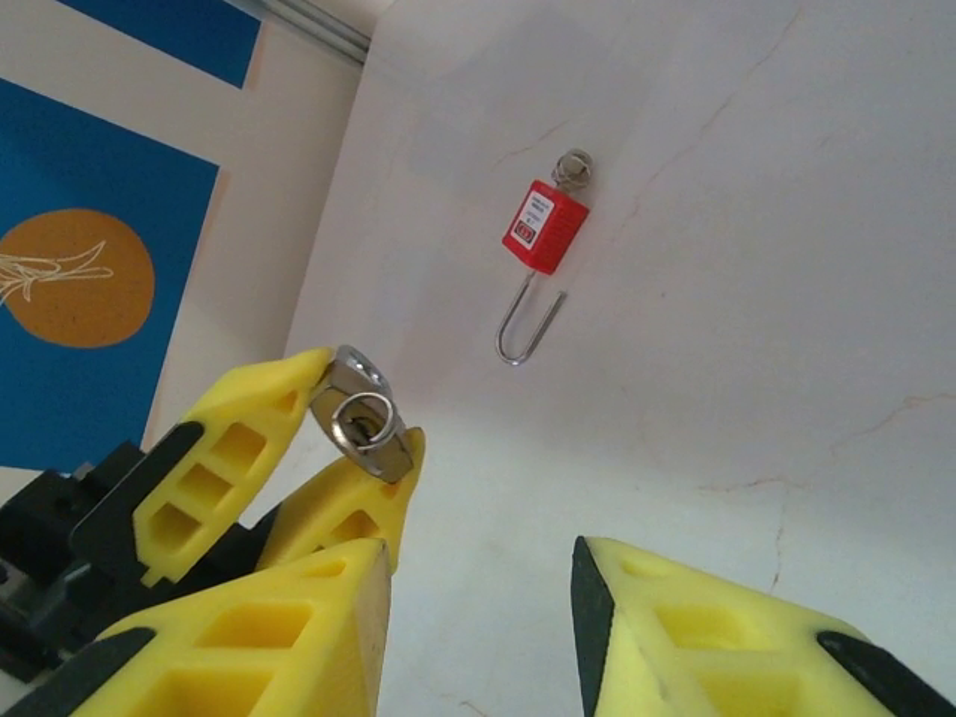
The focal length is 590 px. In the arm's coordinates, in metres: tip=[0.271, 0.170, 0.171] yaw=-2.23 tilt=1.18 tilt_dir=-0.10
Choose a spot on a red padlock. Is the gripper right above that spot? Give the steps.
Red padlock: pixel (547, 229)
Spot straight below the gripper: (885, 599)
Error right in the image: about -0.115 m
Error up in the image: about 0.202 m
Image right, in the arm's axes = (cos(yaw), sin(yaw)) = (cos(-2.23), sin(-2.23)) = (-0.612, -0.790)
Image up, in the arm's axes = (-sin(yaw), cos(yaw)) = (0.790, -0.612)
Move = error right * image right + error up * image up = -0.115 * (-0.612, -0.790) + 0.202 * (0.790, -0.612) = (0.230, -0.033) m
Target = tip + move = (0.271, 0.170) + (0.230, -0.033) = (0.501, 0.137) m
Distance to move = sqrt(0.230^2 + (-0.033)^2) = 0.232 m
Lined up (within 0.02 m)? 0.232 >= 0.02, so no
